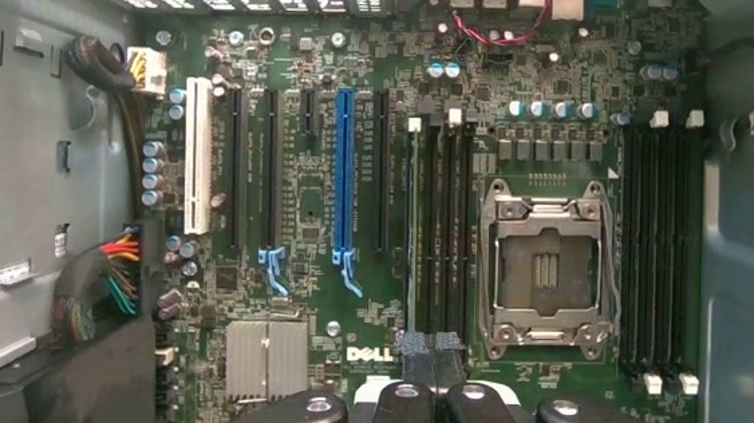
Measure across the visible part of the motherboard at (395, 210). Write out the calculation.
Physical size ≈ 30.9 cm
Edges: (147, 210), (682, 210)
Size in the image = 682 - 147 = 535 px
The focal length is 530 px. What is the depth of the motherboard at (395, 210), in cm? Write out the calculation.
Distance = focal length · physical size / size in the image = 530 · 30.9 / 535 = 30.6 cm
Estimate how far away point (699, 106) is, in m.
0.307
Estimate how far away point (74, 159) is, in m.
0.251
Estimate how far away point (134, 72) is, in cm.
27.0
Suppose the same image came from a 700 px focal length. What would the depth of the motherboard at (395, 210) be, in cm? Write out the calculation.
Distance = focal length · physical size / size in the image = 700 · 30.9 / 535 = 40.4 cm
